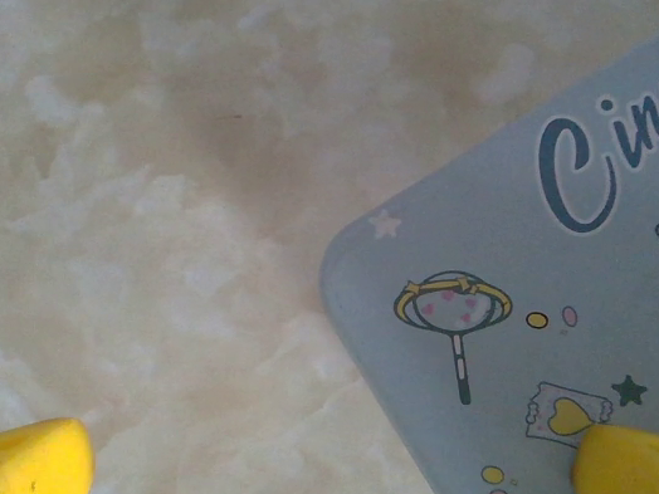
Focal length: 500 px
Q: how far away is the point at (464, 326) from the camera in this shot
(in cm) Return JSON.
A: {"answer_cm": 9.5}
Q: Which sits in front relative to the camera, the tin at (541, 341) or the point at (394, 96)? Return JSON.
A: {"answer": "tin at (541, 341)"}
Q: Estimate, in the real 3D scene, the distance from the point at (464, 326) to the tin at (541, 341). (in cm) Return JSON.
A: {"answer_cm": 1.5}
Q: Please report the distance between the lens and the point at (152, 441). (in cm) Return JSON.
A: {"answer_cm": 17.0}
